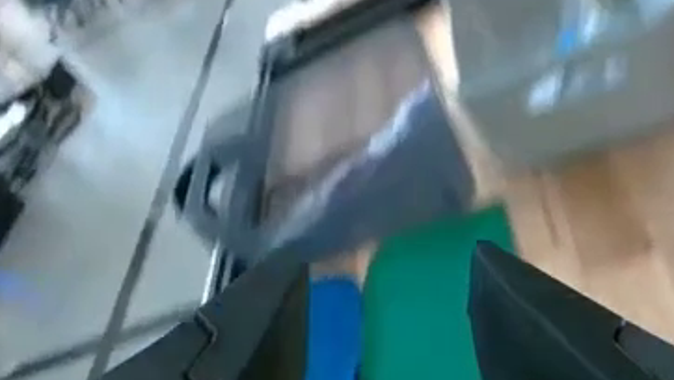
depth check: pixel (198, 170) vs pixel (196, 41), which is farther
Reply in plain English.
That would be pixel (196, 41).
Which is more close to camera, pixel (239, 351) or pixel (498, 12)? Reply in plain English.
Pixel (239, 351) is the nearer one.
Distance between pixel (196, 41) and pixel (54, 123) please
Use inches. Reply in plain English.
roughly 42.9 inches
